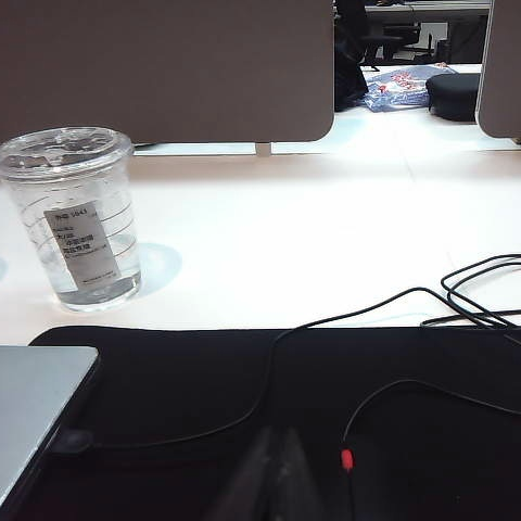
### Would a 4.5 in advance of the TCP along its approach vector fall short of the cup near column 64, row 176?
Yes.

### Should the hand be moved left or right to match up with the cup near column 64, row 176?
Left.

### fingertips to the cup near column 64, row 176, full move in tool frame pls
6.7 in to the left; 1.7 in down; 9.6 in forward.

